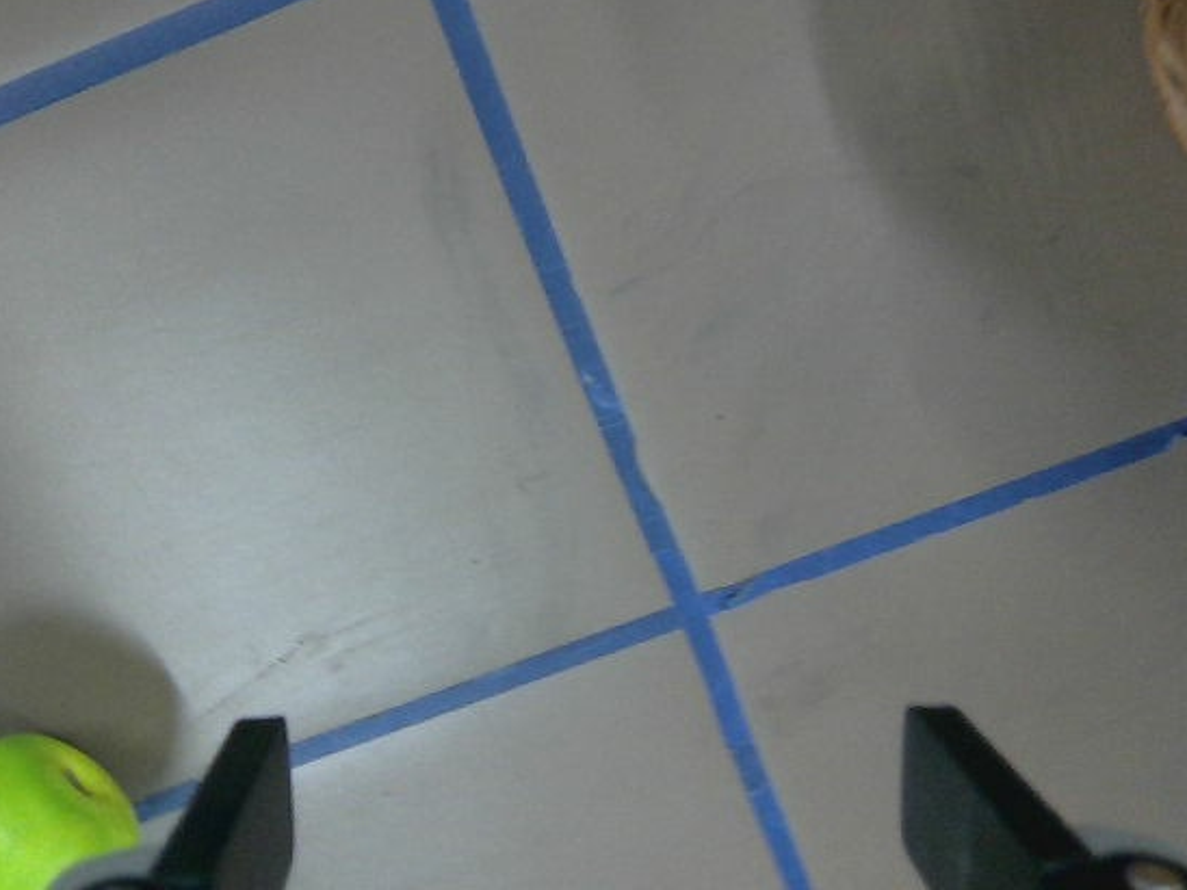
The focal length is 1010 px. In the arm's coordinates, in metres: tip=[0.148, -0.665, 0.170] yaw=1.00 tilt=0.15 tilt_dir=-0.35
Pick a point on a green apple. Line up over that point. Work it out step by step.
Green apple: at (18, 808)
Spot straight below the gripper: (534, 415)
Gap right in the picture ≈ -0.162 m
Gap up in the picture ≈ -0.108 m
Picture right, in the arm's axes = (cos(yaw), sin(yaw)) = (cos(1.00), sin(1.00)) = (0.540, 0.841)
Picture up, in the arm's axes = (-sin(yaw), cos(yaw)) = (-0.841, 0.540)
Move = gap right × picture right + gap up × picture up = -0.162 × (0.540, 0.841) + (-0.108) × (-0.841, 0.540) = (0.003, -0.195) m
Goal = tip + move = (0.148, -0.665) + (0.003, -0.195) = (0.151, -0.860) m
Distance to move = √(0.003² + (-0.195)²) = 0.195 m
Lined up already (within 0.02 m)? 0.195 ≥ 0.02, so no
